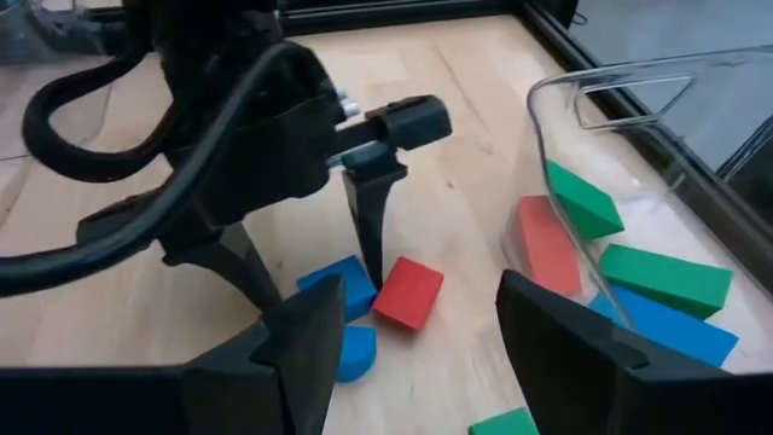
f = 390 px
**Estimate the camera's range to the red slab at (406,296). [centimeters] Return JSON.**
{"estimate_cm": 22.1}

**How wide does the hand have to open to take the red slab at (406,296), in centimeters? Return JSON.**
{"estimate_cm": 2.9}

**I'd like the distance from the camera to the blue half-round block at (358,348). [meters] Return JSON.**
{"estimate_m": 0.195}

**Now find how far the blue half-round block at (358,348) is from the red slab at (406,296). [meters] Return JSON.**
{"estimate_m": 0.042}

